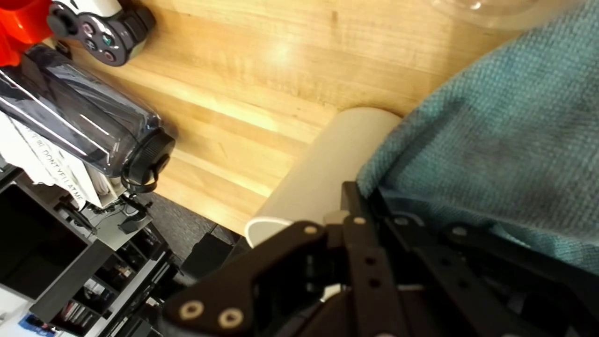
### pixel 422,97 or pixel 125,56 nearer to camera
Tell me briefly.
Of pixel 422,97 and pixel 125,56, nearest the camera position is pixel 422,97.

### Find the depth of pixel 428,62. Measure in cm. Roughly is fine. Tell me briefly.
From the viewpoint of this photo, pixel 428,62 is 21 cm away.

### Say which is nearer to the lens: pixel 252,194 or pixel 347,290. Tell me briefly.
In the comparison between pixel 252,194 and pixel 347,290, the closer to the camera is pixel 347,290.

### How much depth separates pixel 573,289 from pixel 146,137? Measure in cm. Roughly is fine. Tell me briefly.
From the camera, pixel 146,137 is more distant than pixel 573,289 by 32 cm.

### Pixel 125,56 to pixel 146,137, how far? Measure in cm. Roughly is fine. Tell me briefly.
The estimated distance from pixel 146,137 to pixel 125,56 is 13 cm.

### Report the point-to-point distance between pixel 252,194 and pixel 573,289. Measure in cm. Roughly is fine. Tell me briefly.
The straight-line distance between pixel 252,194 and pixel 573,289 is 41 cm.

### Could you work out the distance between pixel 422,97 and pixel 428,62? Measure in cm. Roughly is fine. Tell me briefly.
The Euclidean distance from pixel 422,97 to pixel 428,62 measures 3 cm.

